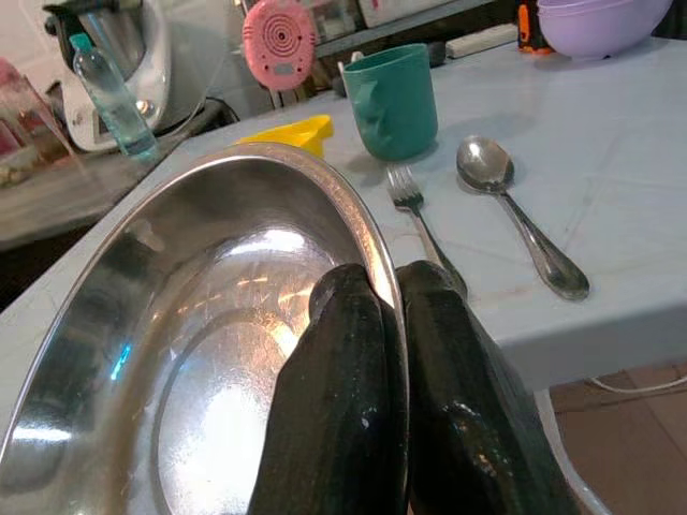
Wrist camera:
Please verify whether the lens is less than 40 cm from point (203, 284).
Yes
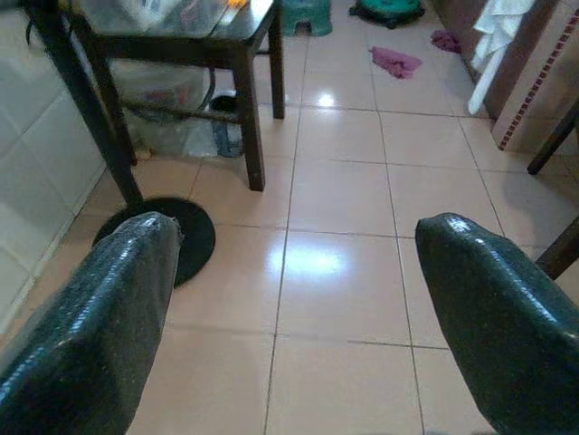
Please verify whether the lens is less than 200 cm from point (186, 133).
Yes
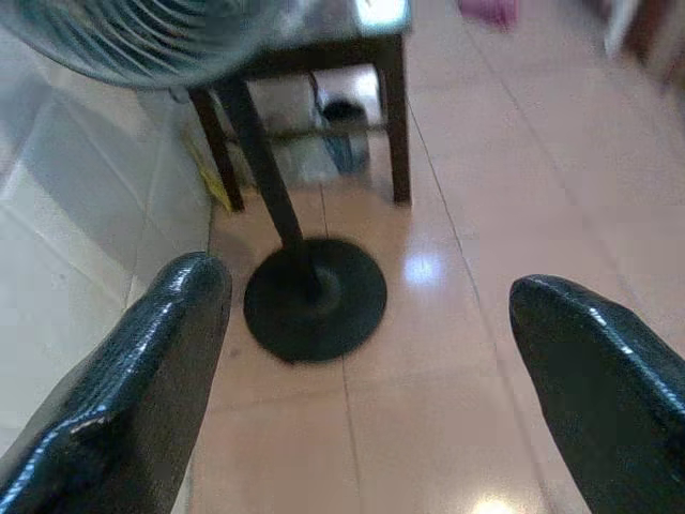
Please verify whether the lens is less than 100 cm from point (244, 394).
Yes
